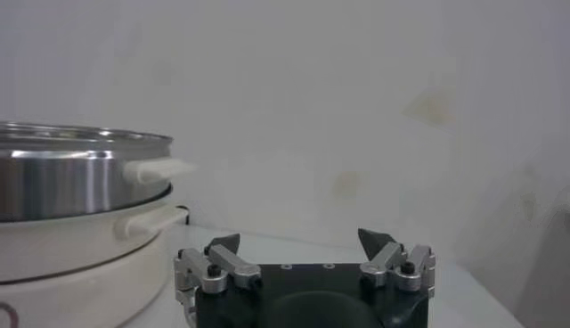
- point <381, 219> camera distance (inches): 25.4
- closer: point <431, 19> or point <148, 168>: point <148, 168>
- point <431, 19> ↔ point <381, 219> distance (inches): 16.7
